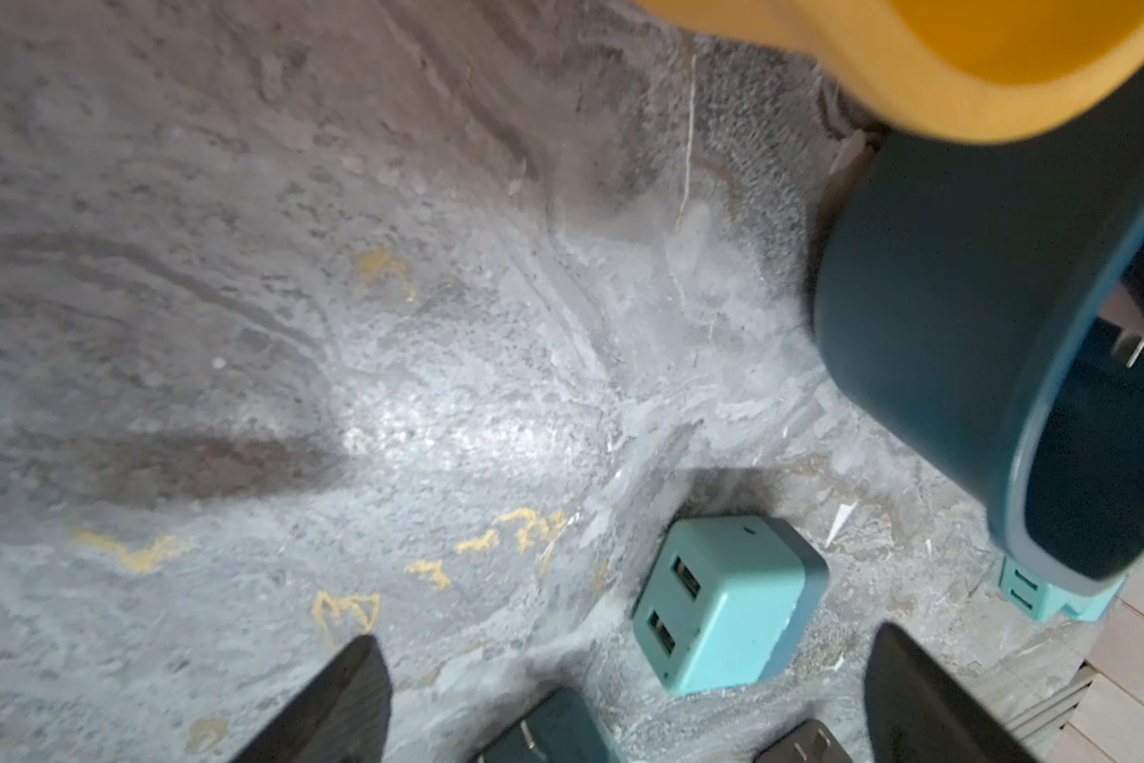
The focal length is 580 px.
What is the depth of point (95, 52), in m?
0.07
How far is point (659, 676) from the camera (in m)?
0.16
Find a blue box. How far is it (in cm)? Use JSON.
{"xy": [736, 583], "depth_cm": 15.1}
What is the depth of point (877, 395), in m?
0.14
